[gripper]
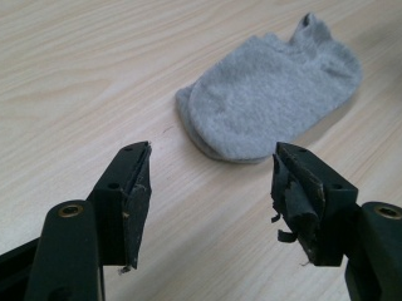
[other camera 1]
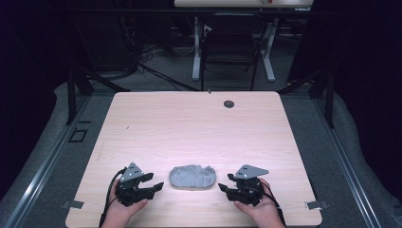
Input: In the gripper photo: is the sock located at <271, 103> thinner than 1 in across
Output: No.
